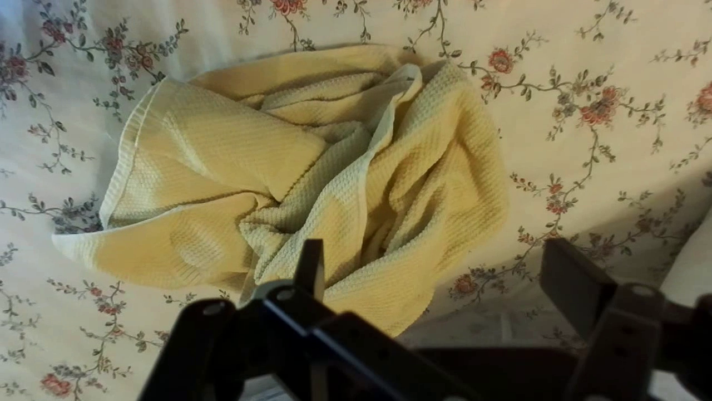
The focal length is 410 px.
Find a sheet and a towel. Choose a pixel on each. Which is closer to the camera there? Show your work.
Sheet: at (589, 68), depth ≈ 40.7 cm
Towel: at (327, 145), depth ≈ 36.8 cm
Depths: 36.8 < 40.7
Closer to the camera: towel
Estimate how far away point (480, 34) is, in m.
0.39
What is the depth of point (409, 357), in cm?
8.3
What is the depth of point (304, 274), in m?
0.13
